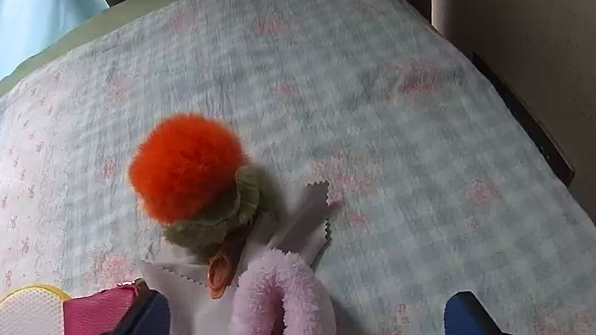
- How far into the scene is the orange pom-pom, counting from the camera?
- About 19.8 cm
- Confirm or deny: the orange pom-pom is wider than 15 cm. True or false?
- False
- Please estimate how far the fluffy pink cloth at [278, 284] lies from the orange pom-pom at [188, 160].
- About 8.9 cm
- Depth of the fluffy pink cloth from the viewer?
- About 15.8 cm
